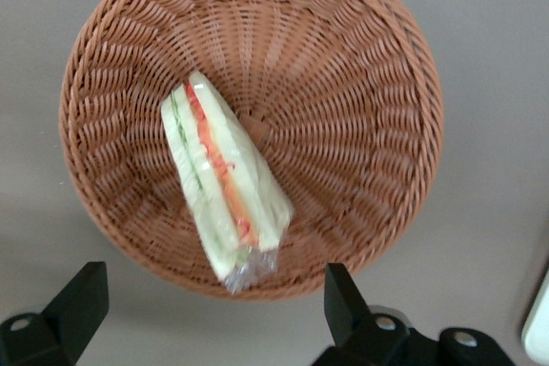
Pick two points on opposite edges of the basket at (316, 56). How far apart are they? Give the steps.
True size ≈ 28.6 cm
Opposite edges: (59, 117), (441, 117)
Apparent size = 441 - 59 = 382 px
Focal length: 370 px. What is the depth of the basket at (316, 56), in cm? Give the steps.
Depth = focal length × true size / apparent size = 370 × 28.6 / 382 = 27.7 cm
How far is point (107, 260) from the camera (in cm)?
39.1
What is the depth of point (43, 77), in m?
0.329
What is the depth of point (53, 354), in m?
0.086
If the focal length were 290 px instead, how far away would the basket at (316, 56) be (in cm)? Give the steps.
Depth = focal length × true size / apparent size = 290 × 28.6 / 382 = 21.7 cm
